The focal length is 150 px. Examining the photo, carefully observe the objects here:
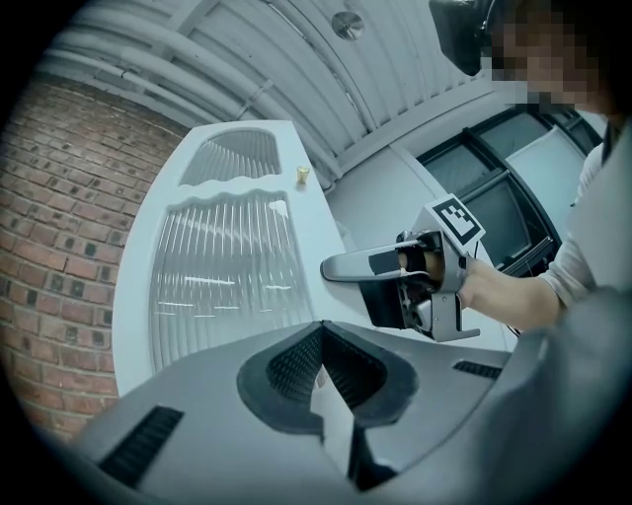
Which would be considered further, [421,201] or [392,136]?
[392,136]

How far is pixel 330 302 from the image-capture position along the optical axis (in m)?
0.138

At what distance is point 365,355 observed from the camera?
0.210 ft

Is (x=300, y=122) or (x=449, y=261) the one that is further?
(x=300, y=122)

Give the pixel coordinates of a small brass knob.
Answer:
(303, 175)

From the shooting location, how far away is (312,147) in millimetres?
968

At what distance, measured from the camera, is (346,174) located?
1523 millimetres

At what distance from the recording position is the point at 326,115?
3.508 ft

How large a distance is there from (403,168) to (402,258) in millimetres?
1478

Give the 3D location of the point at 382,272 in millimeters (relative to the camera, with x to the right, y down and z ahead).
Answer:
(56, 19, 123)

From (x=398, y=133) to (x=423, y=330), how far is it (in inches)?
69.17

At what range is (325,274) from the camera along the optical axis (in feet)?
0.469

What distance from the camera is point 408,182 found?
1123 mm

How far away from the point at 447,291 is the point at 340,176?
4.507 ft

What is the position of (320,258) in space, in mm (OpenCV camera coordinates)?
(2, 8, 153)

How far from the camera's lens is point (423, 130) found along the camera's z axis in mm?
1062

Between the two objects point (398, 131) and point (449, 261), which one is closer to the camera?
point (449, 261)

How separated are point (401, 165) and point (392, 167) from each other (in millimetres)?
86
